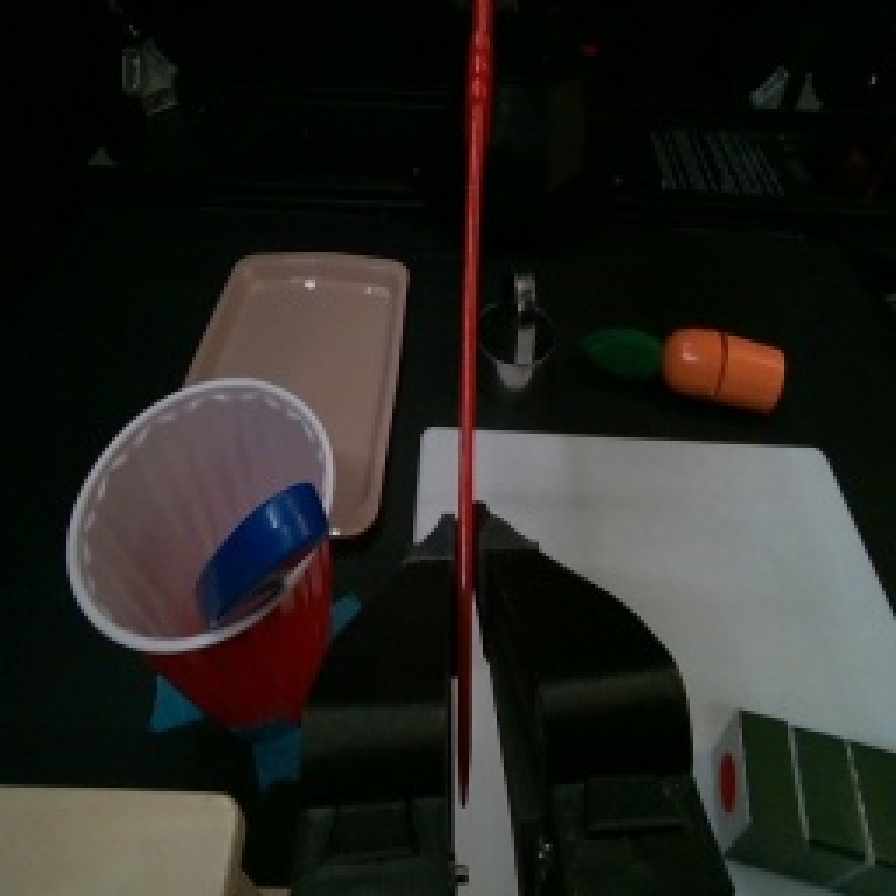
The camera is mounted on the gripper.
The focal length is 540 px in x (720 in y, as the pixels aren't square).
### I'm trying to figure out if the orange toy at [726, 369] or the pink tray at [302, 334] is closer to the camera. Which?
the orange toy

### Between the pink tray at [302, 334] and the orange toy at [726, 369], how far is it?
27.7 centimetres

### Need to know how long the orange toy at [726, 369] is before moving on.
12.0 centimetres

